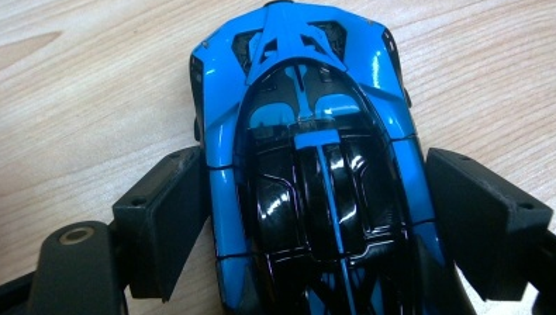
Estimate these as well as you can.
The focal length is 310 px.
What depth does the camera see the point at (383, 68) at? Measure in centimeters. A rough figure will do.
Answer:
9
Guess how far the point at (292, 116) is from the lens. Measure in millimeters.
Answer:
84
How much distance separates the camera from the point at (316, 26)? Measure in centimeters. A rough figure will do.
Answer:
9
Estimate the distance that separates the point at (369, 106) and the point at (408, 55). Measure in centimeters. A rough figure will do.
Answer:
5
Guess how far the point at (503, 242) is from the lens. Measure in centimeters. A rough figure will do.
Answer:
6
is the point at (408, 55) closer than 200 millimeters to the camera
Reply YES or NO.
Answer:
YES
